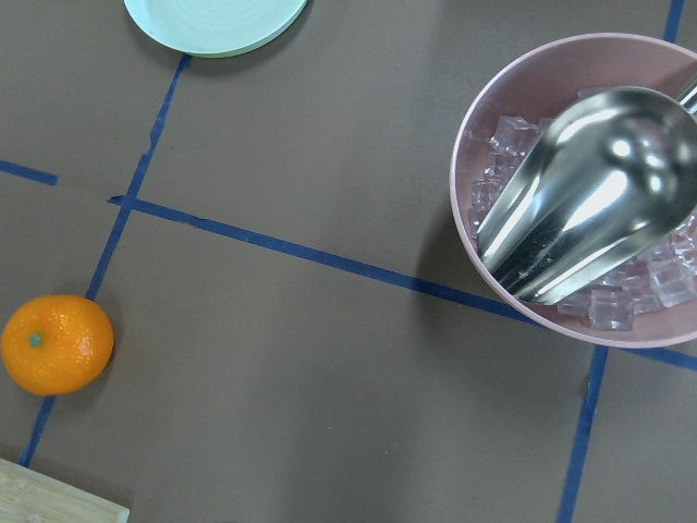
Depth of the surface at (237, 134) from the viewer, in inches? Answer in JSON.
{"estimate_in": 17.3}
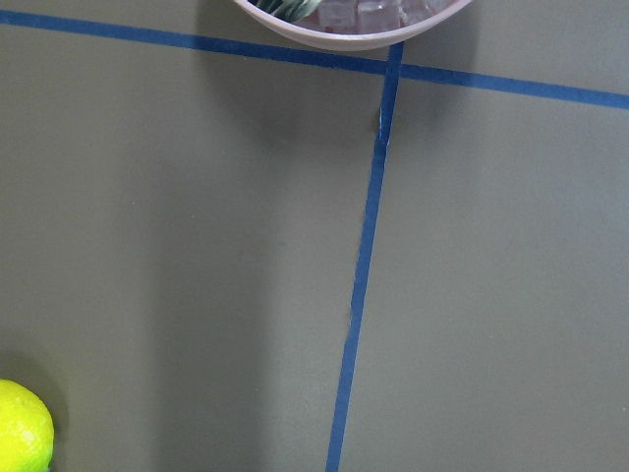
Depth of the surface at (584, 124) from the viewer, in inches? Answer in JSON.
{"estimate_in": 13.1}
